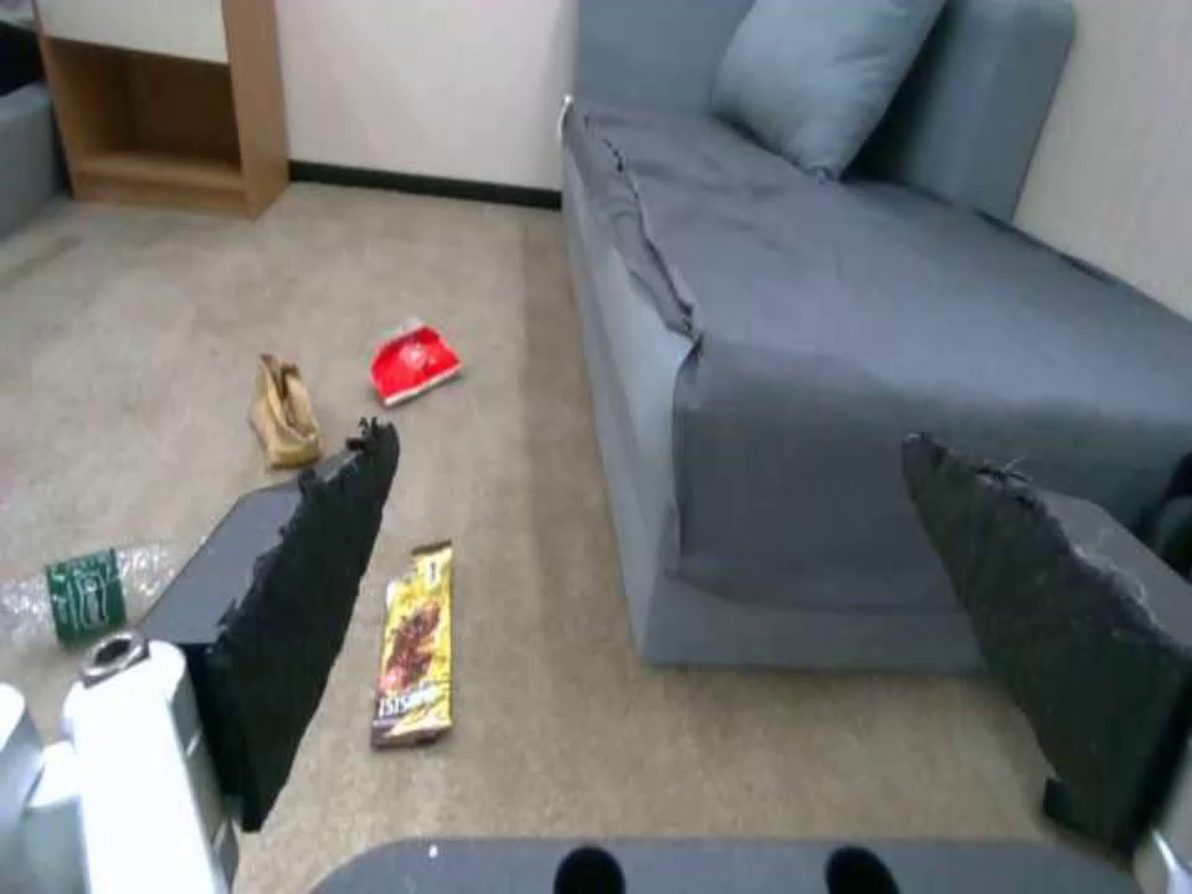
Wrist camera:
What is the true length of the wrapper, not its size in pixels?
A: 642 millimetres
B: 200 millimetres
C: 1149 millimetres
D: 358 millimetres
B
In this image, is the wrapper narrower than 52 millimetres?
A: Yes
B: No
B
